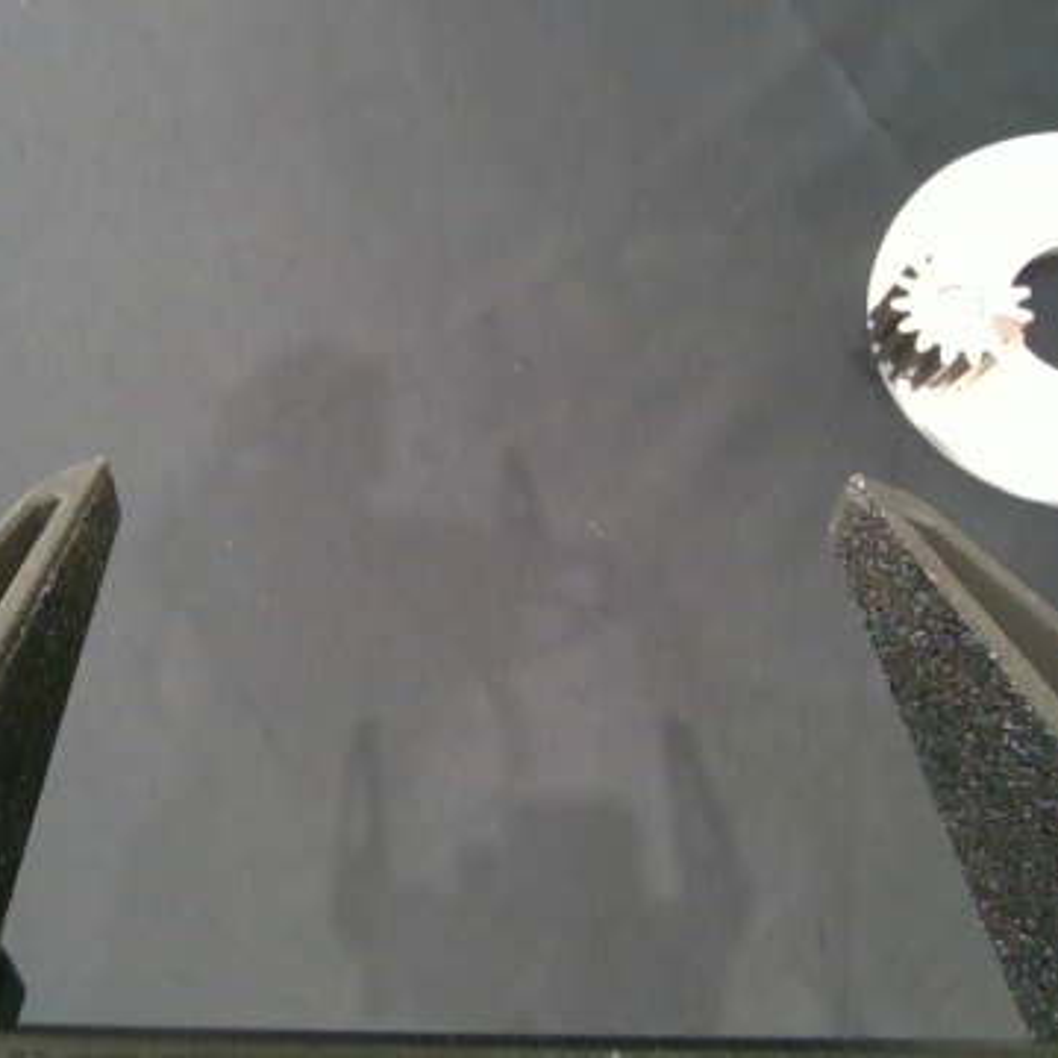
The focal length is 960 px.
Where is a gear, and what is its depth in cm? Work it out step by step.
Position in the image: (947, 324)
Opposite edges: (930, 385), (961, 284)
Size in the image = √((961 - 930)² + (385 - 284)²) = 106 px
Physical size ≈ 3.3 cm
Depth = focal length · physical size / size in the image = 960 · 3.3 / 106 = 29.9 cm
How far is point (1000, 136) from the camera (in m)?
0.350
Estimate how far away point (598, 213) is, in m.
0.360
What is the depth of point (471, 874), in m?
0.311
